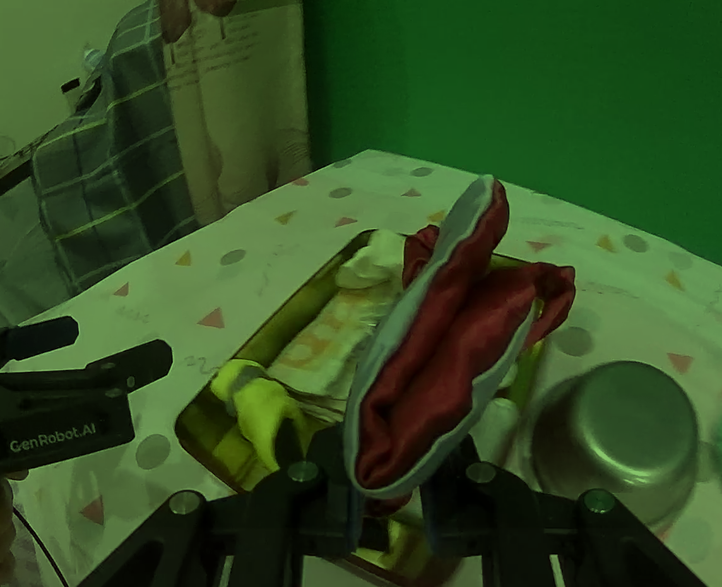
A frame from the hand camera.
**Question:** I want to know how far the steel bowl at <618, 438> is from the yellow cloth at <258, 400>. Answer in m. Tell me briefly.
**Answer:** Around 0.199 m.

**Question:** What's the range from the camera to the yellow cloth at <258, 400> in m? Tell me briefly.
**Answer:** It's 0.208 m away.

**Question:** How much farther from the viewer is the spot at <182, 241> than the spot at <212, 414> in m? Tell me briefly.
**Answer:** The spot at <182, 241> is 0.247 m farther back.

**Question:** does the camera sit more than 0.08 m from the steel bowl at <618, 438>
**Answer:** Yes.

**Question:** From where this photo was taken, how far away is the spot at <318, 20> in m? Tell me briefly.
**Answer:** The spot at <318, 20> sits about 0.595 m away.

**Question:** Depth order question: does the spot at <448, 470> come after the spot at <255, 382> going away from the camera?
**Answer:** No.

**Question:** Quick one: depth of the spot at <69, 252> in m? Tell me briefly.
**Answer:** Its depth is about 0.676 m.

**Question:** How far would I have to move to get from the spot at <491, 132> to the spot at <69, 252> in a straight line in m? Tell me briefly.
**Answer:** 0.852 m

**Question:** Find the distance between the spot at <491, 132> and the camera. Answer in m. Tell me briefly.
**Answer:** I'd say 0.470 m.

